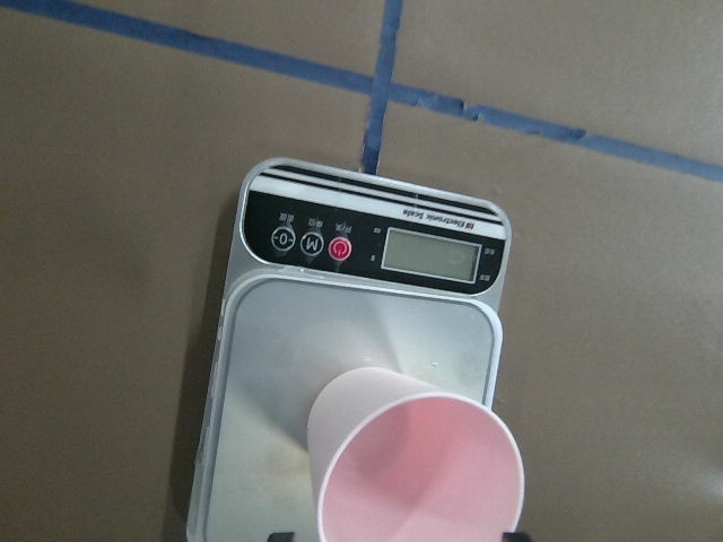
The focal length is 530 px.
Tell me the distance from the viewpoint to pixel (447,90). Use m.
0.298 meters.

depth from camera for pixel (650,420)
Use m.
0.353 meters.

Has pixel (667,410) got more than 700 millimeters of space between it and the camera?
No.

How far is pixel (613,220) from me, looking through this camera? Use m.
0.333 meters.

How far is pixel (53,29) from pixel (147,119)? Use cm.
5.7 centimeters.

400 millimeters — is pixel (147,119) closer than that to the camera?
Yes.

